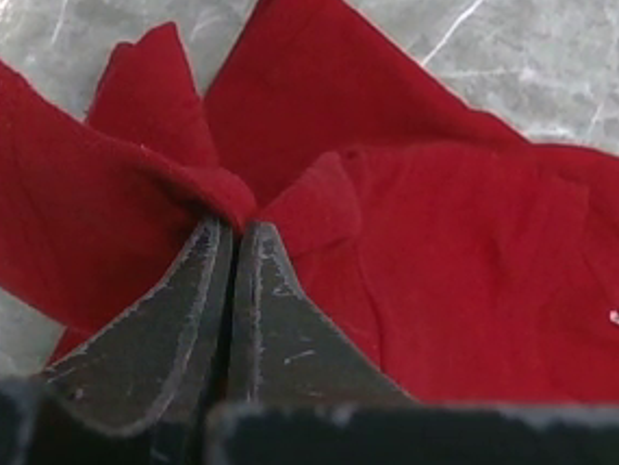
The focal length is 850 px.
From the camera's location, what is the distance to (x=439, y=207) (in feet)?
1.173

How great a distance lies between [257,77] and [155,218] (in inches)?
6.52

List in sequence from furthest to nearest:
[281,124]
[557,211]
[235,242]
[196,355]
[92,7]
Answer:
[557,211] → [281,124] → [92,7] → [235,242] → [196,355]

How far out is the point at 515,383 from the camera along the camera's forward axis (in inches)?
15.52

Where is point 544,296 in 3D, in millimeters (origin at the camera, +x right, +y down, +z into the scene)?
(104, 28, 388)

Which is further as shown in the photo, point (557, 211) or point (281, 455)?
point (557, 211)

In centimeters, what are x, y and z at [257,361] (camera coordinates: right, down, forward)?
(-0.5, 1.3, 8.6)

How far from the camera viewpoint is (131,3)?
29.8cm

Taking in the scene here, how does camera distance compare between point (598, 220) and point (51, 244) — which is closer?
point (51, 244)

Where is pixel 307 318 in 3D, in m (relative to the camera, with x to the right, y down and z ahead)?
(0.000, 0.010, 0.099)

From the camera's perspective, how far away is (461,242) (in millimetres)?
367

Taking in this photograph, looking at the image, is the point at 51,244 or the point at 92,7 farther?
the point at 92,7

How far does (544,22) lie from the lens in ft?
1.249

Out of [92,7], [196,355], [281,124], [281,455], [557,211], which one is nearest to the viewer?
[281,455]

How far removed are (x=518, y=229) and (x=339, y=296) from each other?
0.089 meters

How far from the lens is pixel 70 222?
170 millimetres

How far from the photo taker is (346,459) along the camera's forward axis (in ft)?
0.109

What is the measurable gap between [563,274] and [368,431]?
37.0cm

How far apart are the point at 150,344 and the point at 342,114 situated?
250mm

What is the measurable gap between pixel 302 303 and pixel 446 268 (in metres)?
0.271

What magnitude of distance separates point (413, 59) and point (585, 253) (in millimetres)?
119

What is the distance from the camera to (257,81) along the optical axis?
317 millimetres

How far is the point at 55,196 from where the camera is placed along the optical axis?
0.551 feet
